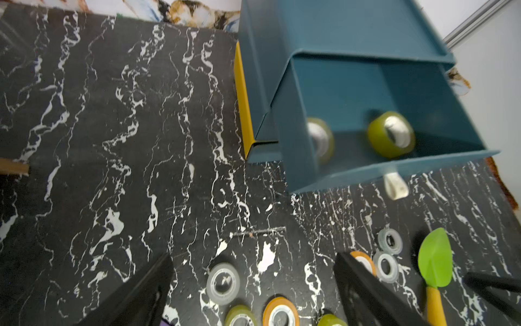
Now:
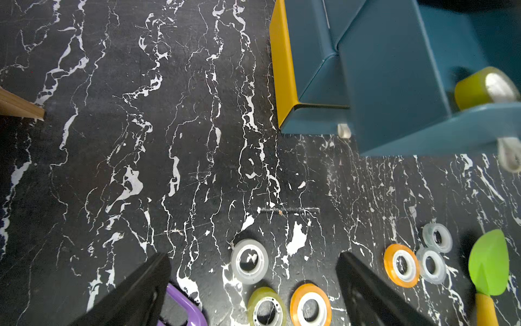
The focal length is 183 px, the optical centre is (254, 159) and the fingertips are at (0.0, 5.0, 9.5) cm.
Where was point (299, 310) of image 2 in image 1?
[270, 323]
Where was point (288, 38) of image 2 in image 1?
[245, 86]
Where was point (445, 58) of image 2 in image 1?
[361, 103]
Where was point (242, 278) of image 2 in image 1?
[217, 300]
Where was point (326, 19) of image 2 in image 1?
[264, 82]
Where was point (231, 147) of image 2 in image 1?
[204, 180]
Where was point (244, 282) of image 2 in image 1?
[219, 303]
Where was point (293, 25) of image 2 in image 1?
[247, 77]
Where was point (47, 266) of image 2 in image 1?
[35, 312]
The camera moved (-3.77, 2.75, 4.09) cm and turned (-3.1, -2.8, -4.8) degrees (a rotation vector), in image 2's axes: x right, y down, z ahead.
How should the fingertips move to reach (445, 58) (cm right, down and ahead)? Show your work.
Same point in image 1: (361, 103)
Lens distortion: small
Corrected for the turn = (361, 103) rotated by (3.1, 2.8, 4.8) degrees = (380, 100)
Disparity in x = 380 - 445 = -65 px
Pixels from centre = 380 - 254 = 126 px
Depth = (focal length × move right - pixels from centre × move ahead) / disparity = (183 × (-3.77) - 126 × 4.09) / (-65) = (-689.91 - 515.34) / (-65) = -1205.25 / (-65) = 18.5 cm
Right of the camera ≈ 19.4 cm
Down from the camera ≈ -9.6 cm
From the fingertips = (right, down, depth) - fingertips = (19.4, -9.6, 18.5) - (0.0, 5.0, 9.5) = (19.4, -14.6, 9.0) cm
Between the fingers? no
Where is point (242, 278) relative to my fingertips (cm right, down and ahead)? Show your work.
Same point in image 1: (217, 300)
Lens distortion: small
Corrected for the turn = (217, 300) rotated by (3.1, 2.8, 4.8) degrees = (217, 281)
Disparity in x = 217 - 242 = -25 px
Pixels from centre = 217 - 254 = -37 px
Depth = (focal length × move right - pixels from centre × move ahead) / disparity = (183 × (-3.77) - (-37) × 4.09) / (-25) = (-689.91 - (-151.33)) / (-25) = -538.58 / (-25) = 21.5 cm
Right of the camera ≈ -1.5 cm
Down from the camera ≈ 13.1 cm
From the fingertips = (right, down, depth) - fingertips = (-1.5, 13.1, 21.5) - (0.0, 5.0, 9.5) = (-1.5, 8.1, 12.0) cm
Between the fingers? no
